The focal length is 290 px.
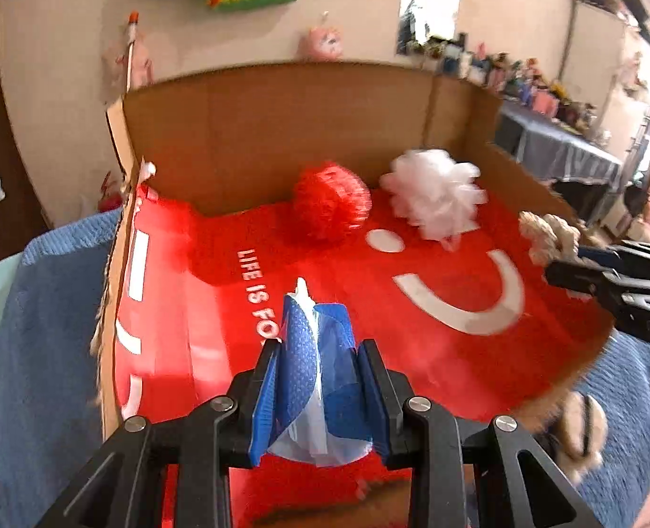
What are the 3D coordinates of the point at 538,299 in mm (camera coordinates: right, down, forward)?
(199, 31, 217)

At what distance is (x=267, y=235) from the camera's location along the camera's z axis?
0.245 metres

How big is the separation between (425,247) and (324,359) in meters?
0.178

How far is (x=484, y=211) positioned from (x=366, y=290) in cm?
18.3

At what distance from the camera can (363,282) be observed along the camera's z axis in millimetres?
214

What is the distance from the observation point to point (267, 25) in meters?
0.789

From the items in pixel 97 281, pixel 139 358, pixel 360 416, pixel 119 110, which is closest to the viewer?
pixel 360 416

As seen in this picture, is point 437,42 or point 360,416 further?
point 437,42

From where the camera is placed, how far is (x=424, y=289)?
21.5cm

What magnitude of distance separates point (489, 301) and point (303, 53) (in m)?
1.120

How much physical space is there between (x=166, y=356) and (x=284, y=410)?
0.298 ft

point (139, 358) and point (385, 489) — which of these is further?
point (139, 358)

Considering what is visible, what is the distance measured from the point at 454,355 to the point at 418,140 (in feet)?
0.706

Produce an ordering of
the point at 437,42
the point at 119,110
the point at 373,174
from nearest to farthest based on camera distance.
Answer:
the point at 119,110 < the point at 373,174 < the point at 437,42

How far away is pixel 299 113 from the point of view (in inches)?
8.57

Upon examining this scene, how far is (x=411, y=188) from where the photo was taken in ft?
0.787

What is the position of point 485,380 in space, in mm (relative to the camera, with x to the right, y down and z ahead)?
(108, 77, 164)

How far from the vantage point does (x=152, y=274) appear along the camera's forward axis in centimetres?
16.8

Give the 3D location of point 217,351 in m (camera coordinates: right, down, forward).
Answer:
(-0.065, 0.053, 0.163)

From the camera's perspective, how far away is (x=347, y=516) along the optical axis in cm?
9.2

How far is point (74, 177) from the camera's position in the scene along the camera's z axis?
2.974 ft

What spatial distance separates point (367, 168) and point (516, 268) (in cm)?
18.0
